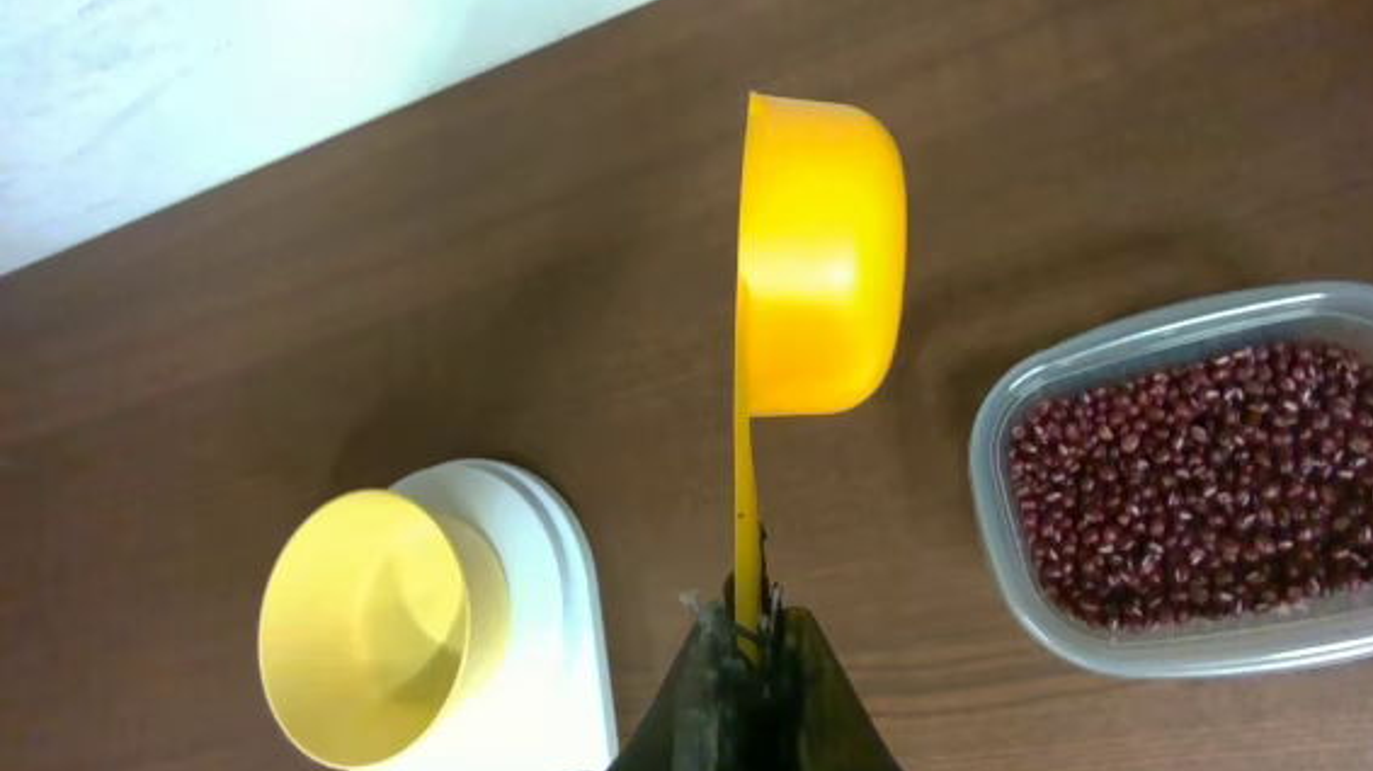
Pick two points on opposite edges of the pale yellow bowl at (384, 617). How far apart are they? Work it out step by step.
Physical size ≈ 12.2 cm
Opposite edges: (277, 719), (469, 527)
Apparent size = √((469 - 277)² + (719 - 527)²) = 272 px
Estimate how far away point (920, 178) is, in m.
0.401
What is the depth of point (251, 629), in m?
0.478
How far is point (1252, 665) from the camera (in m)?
0.249
